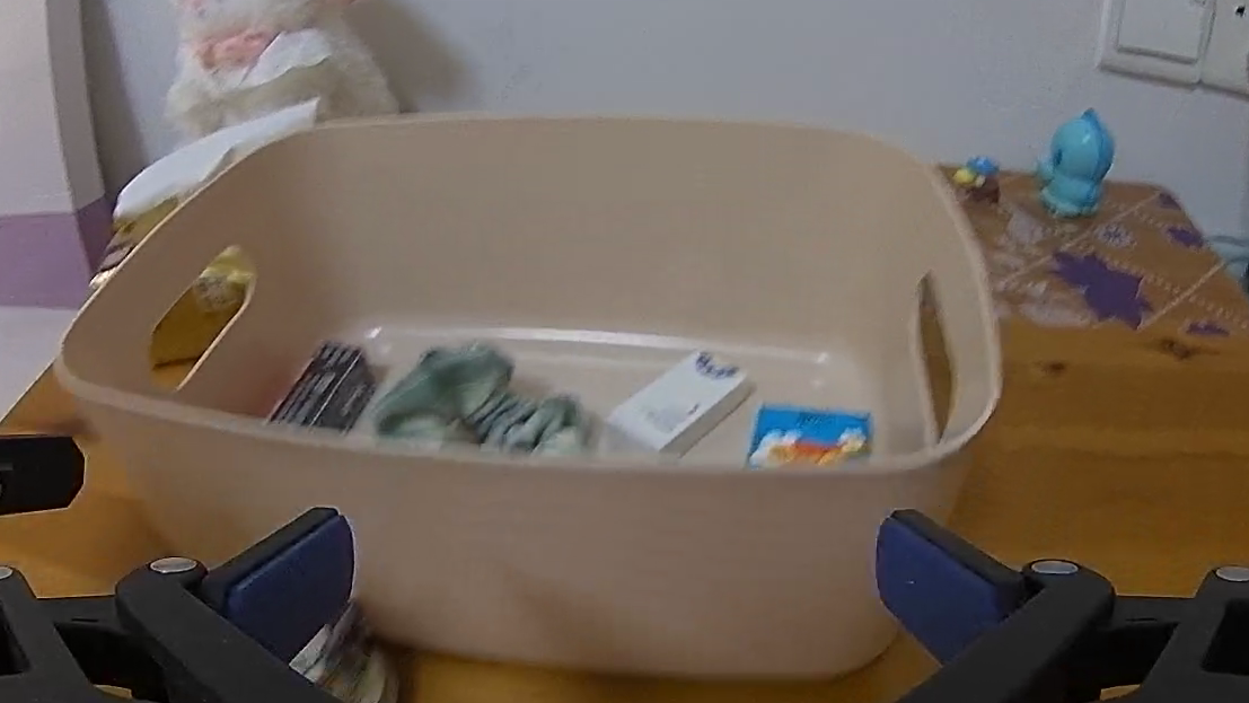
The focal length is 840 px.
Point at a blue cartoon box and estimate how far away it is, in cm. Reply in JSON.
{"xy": [809, 438], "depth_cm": 33.3}
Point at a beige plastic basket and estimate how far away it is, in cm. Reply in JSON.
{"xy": [632, 580], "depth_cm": 22.3}
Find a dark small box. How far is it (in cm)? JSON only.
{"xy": [325, 386], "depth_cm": 36.9}
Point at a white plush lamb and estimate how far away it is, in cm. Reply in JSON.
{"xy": [270, 17], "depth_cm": 48.0}
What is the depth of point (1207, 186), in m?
0.563
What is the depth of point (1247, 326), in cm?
41.8
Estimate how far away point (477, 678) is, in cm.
27.3
